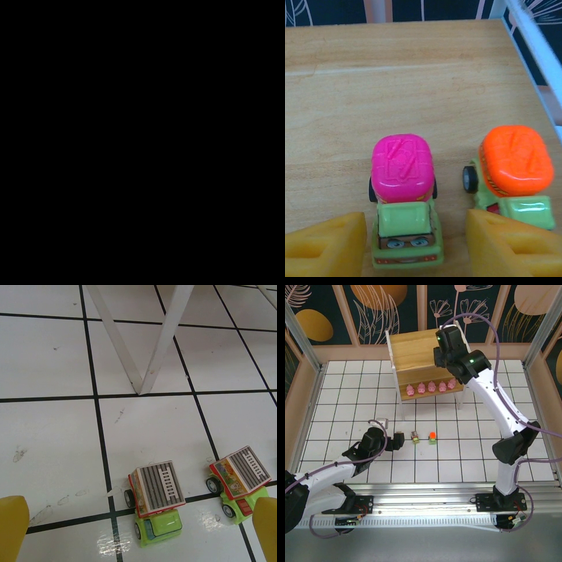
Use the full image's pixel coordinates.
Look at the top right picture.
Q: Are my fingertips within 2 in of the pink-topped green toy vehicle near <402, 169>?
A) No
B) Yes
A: B
